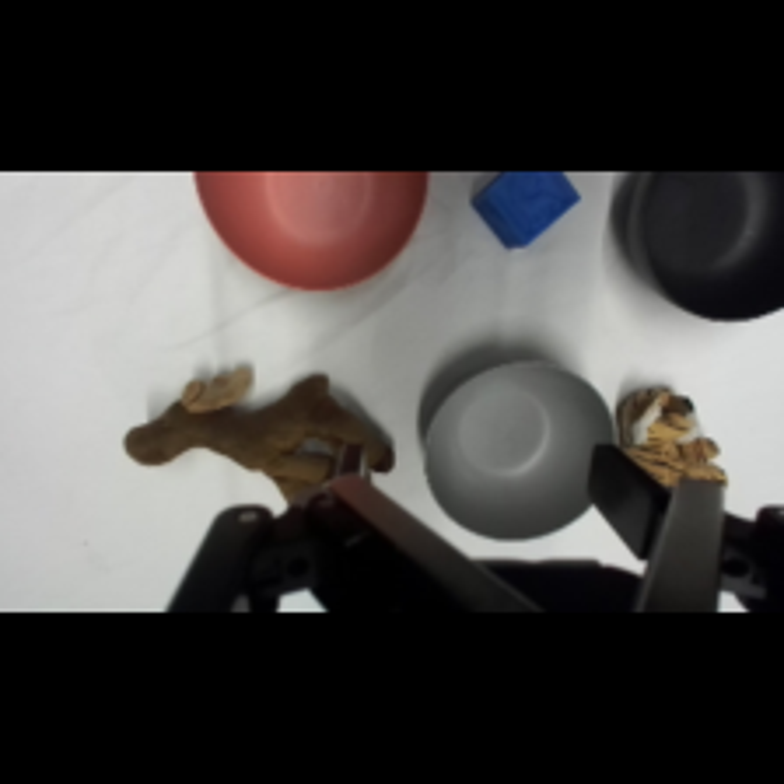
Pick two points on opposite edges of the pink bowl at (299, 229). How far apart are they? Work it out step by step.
Physical size: about 14.9 cm
Opposite edges: (218, 231), (411, 231)
Size in the image = 411 - 218 = 193 px
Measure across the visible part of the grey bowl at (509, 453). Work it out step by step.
Physical size: about 16.5 cm
Opposite edges: (519, 365), (519, 537)
Size in the image = 537 - 365 = 172 px
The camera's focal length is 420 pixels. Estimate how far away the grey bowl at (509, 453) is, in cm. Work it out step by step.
Distance = focal length * physical size / size in the image = 420 * 16.5 / 172 = 40.3 cm
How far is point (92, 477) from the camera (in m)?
0.430
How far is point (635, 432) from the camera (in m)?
0.393
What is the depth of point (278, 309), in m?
0.392
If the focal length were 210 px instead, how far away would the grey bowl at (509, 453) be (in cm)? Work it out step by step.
Distance = focal length * physical size / size in the image = 210 * 16.5 / 172 = 20.1 cm
